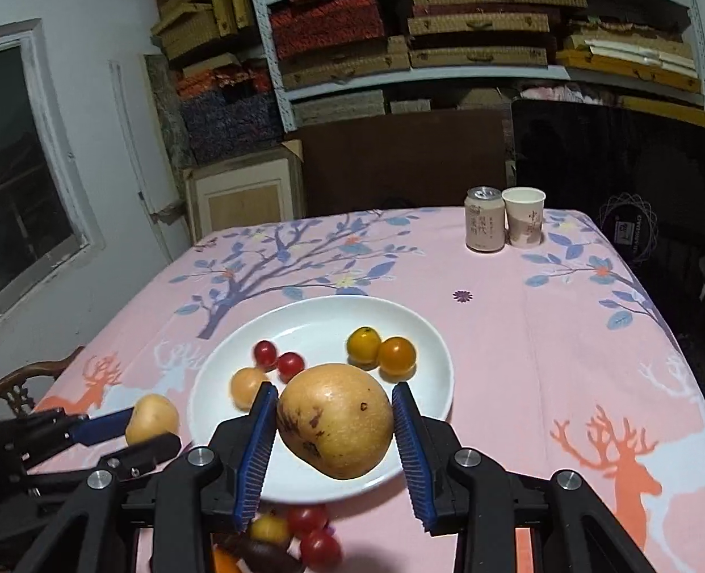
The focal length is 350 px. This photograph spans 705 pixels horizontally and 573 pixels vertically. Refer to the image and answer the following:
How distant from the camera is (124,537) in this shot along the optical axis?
0.161ft

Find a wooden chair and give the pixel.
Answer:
[27, 382]

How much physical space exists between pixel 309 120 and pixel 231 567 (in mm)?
1516

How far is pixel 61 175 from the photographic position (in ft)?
3.417

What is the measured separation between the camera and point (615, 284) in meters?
0.380

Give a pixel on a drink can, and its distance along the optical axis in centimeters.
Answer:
[483, 224], 50.2 centimeters

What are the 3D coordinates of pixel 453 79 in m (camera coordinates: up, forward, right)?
(0.824, 1.178, 0.410)

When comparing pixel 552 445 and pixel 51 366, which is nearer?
pixel 552 445

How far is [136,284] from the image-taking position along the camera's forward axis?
1.411 meters

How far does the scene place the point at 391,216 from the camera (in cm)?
68.2

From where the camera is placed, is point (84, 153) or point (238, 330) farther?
point (84, 153)

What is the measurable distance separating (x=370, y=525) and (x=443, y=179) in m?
1.275

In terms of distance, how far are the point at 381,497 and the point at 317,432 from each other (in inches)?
7.19

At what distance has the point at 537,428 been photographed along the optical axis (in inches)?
10.11

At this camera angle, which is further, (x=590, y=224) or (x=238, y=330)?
(x=590, y=224)

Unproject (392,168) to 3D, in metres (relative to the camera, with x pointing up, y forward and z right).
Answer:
(0.466, 1.331, 0.161)

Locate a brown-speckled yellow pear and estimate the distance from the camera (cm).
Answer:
(334, 419), 10.3 cm

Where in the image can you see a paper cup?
[523,222]

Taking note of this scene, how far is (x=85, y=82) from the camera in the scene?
99.1 centimetres

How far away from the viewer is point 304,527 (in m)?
0.204

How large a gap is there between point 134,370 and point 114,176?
4.211 ft
